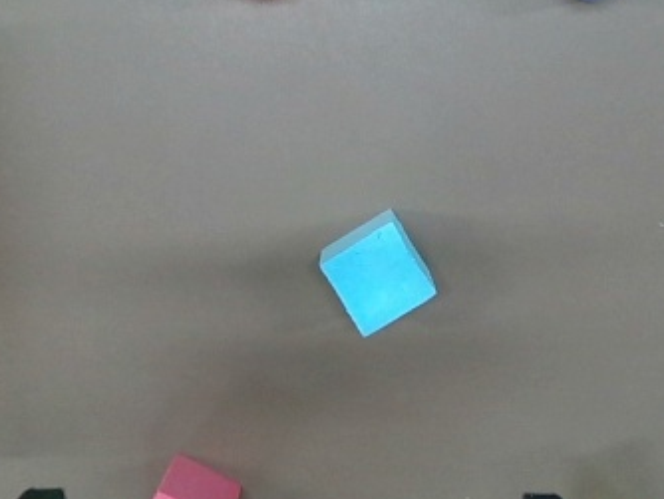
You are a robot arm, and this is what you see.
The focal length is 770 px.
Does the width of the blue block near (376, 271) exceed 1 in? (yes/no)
yes
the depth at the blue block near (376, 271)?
Looks like 20.6 in.
